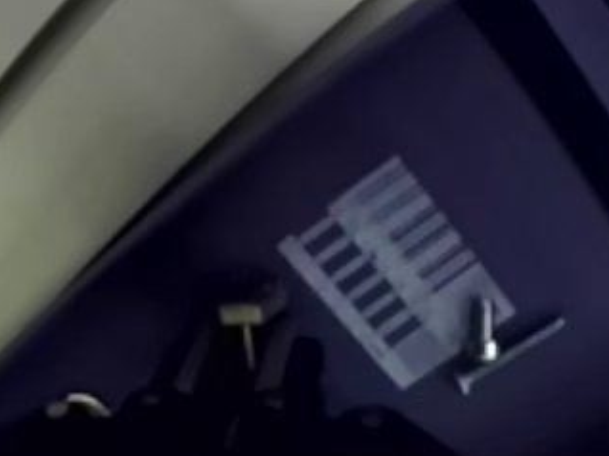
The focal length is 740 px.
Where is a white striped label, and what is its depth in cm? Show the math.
Pixel: (391, 265)
Edge pixels: (340, 321), (457, 230)
Size in the image = √((457 - 340)² + (321 - 230)²) = 148 px
Real size ≈ 3.6 cm
Distance = focal length · real size / size in the image = 740 · 3.6 / 148 = 18.0 cm
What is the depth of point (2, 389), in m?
0.184
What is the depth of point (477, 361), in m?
0.182
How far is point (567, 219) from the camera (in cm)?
17.2
